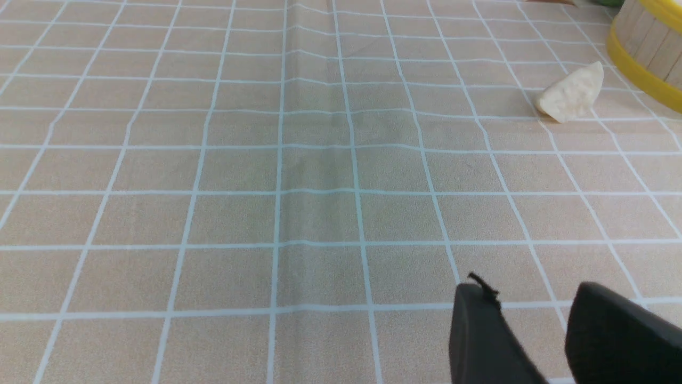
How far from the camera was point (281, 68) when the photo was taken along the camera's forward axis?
1.244 ft

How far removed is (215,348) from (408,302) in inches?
3.69

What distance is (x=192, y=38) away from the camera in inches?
15.77

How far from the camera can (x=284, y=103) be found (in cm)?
34.7

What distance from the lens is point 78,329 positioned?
0.216 metres

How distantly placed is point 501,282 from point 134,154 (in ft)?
0.748

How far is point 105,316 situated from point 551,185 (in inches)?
10.41

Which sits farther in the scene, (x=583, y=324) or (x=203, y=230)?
(x=203, y=230)

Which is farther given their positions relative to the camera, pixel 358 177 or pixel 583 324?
pixel 358 177

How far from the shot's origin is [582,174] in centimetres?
31.8

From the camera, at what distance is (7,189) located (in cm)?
27.0

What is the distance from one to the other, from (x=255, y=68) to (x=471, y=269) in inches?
9.01

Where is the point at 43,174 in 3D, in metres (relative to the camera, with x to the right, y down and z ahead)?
(-0.175, -0.014, 0.281)

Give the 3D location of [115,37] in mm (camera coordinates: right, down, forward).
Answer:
(-185, -131, 393)

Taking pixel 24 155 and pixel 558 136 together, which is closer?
pixel 24 155

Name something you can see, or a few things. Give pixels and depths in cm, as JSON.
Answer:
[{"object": "cream dumpling", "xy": [571, 95], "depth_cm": 37.3}, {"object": "steamer wall", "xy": [647, 48], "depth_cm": 39.0}]

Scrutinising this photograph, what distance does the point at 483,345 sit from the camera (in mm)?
84

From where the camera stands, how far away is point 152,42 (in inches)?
15.42
